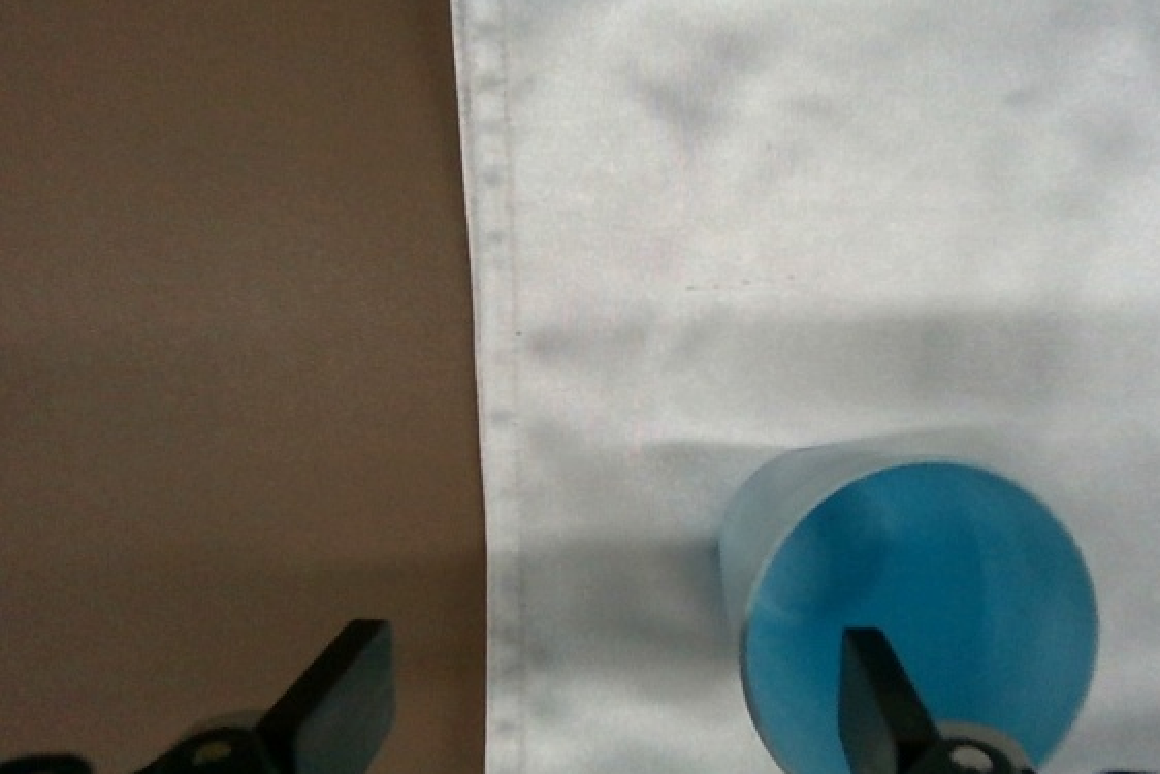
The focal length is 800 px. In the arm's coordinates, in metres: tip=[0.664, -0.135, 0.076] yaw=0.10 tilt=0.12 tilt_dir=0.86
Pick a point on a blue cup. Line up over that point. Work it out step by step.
Blue cup: at (929, 550)
Spot straight below the gripper: (611, 573)
Error right in the picture ≈ 0.093 m
Error up in the picture ≈ 0.006 m
Picture right, in the arm's axes = (cos(yaw), sin(yaw)) = (cos(0.10), sin(0.10)) = (0.995, 0.100)
Picture up, in the arm's axes = (-sin(yaw), cos(yaw)) = (-0.100, 0.995)
Move = error right · picture right + error up · picture up = 0.093 · (0.995, 0.100) + 0.006 · (-0.100, 0.995) = (0.092, 0.015) m
Goal = tip + move = (0.664, -0.135) + (0.092, 0.015) = (0.756, -0.120) m
Length of the move = √(0.092² + 0.015²) = 0.093 m
Lined up to begin with (within 0.02 m)? 0.093 ≥ 0.02, so no
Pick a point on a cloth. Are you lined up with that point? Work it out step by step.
Cloth: at (851, 149)
Spot straight below the gripper: (611, 573)
Error right in the picture ≈ 0.074 m
Error up in the picture ≈ 0.124 m
Picture right, in the arm's axes = (cos(yaw), sin(yaw)) = (cos(0.10), sin(0.10)) = (0.995, 0.100)
Picture up, in the arm's axes = (-sin(yaw), cos(yaw)) = (-0.100, 0.995)
Move = error right · picture right + error up · picture up = 0.074 · (0.995, 0.100) + 0.124 · (-0.100, 0.995) = (0.061, 0.131) m
Goal = tip + move = (0.664, -0.135) + (0.061, 0.131) = (0.725, -0.004) m
Length of the move = √(0.061² + 0.131²) = 0.145 m
Lined up (within 0.02 m)? 0.145 ≥ 0.02, so no
